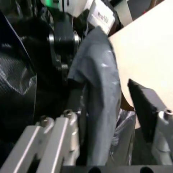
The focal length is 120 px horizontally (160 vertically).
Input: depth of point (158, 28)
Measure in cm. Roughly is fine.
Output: Around 53 centimetres.
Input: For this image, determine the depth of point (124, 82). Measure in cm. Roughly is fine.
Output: Its depth is about 53 centimetres.
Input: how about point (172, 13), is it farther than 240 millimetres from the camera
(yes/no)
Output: Yes
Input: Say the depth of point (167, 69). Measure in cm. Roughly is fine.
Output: About 44 centimetres.
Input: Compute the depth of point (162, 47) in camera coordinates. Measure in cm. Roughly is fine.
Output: Roughly 49 centimetres.
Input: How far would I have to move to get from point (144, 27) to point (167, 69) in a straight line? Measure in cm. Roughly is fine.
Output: Estimated: 23 centimetres.
